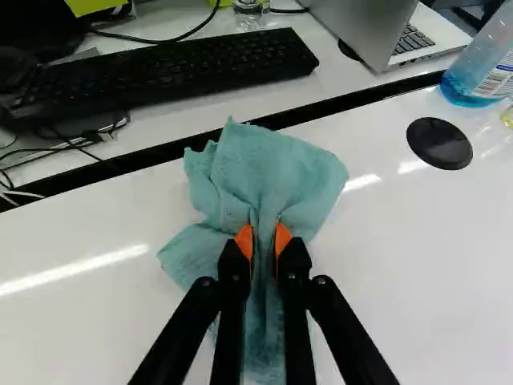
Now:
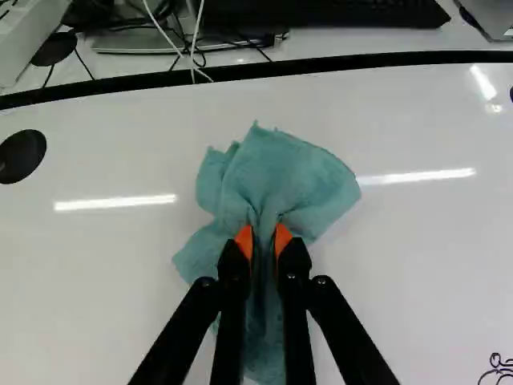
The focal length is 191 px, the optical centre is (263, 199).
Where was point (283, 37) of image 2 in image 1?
[114, 127]
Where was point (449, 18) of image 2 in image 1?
[317, 62]
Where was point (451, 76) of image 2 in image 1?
[331, 133]
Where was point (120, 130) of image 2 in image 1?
out of view
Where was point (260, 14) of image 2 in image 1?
[75, 107]
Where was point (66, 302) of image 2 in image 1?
out of view
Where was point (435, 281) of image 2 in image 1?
out of view
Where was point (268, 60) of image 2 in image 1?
[97, 160]
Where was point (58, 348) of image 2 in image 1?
out of view
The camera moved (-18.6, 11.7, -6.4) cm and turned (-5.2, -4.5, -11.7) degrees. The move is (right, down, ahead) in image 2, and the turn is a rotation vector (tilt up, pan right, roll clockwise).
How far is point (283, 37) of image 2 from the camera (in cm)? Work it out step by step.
In image 1: (114, 127)
Lens distortion: small
Corrected for the turn = (114, 127) rotated by (5.2, 4.5, 11.7) degrees = (150, 84)
Parallax in x = 150 - 283 = -133 px
Pixels from centre = 150 - 263 = -113 px
Depth = (focal length × move right - pixels from centre × move ahead) / parallax = (191 × (-18.6) - (-113) × (-6.4)) / (-133) = (-3552.6 - 723.2) / (-133) = -4275.8 / (-133) = 32.1 cm
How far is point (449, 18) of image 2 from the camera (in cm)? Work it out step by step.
In image 1: (317, 62)
Lens distortion: too large to triangulate
Depth ≈ 31.8 cm
